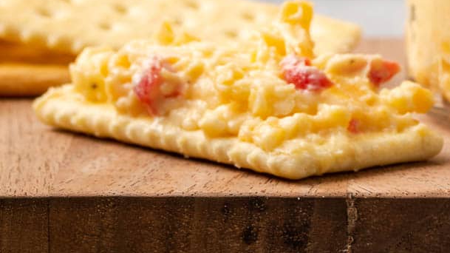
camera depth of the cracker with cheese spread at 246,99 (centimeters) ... 47
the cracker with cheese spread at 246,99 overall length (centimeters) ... 7
